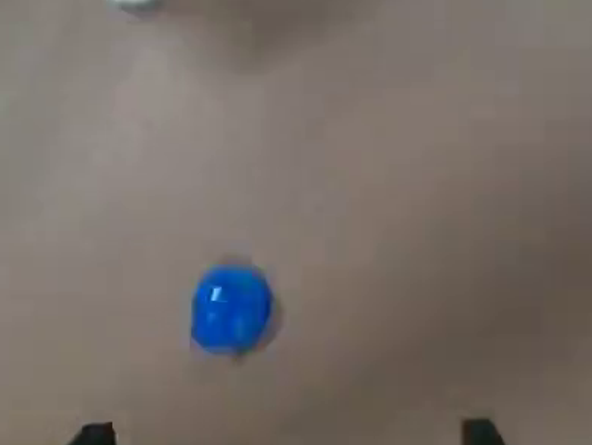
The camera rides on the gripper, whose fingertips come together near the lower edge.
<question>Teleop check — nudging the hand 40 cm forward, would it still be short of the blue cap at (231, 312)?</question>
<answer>no</answer>
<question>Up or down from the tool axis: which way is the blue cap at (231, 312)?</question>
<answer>down</answer>
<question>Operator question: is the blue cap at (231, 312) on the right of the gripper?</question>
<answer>no</answer>
